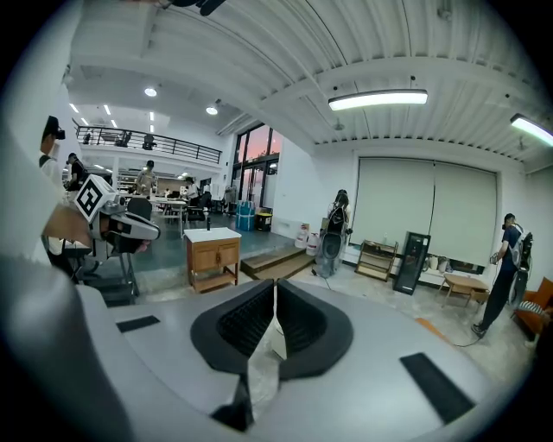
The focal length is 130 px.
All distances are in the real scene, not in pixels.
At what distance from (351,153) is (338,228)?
6.388 feet

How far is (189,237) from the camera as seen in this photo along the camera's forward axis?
124.9cm

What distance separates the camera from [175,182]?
6146mm

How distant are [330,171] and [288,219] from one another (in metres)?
1.72

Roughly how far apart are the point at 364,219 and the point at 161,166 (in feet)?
28.41

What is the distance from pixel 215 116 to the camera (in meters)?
5.26

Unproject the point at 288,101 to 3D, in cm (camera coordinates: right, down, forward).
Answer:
(15.4, -183.0, 165.3)

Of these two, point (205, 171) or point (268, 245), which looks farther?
point (205, 171)

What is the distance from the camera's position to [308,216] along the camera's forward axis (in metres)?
3.44

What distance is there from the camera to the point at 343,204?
2.19 metres

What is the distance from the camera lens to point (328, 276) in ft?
7.29

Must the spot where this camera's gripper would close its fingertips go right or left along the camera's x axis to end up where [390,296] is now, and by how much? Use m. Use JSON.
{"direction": "right", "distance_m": 1.812}

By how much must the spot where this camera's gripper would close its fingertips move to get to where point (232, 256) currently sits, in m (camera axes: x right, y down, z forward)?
(-0.566, 0.425, 1.442)

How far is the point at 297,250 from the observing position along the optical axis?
9.500 ft

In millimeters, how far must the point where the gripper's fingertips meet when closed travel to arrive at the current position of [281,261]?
2418

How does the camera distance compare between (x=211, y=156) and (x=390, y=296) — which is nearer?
(x=390, y=296)

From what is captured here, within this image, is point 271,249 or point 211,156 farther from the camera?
point 211,156

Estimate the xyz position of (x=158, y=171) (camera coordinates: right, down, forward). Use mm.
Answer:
(-6324, -2490, 5313)

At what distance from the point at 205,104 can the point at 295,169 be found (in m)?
5.12

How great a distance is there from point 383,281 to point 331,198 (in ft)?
7.07

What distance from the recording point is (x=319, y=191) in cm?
326.8

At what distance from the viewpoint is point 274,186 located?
473.1cm

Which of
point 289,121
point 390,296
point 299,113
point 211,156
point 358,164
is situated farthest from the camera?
point 211,156

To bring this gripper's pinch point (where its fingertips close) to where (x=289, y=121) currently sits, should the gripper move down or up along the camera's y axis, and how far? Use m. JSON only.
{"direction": "up", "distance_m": 1.996}

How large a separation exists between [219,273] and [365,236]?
3.00 meters

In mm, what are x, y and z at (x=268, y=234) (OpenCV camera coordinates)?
(-288, 464, 3774)

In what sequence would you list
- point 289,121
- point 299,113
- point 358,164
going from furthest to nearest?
point 358,164, point 289,121, point 299,113
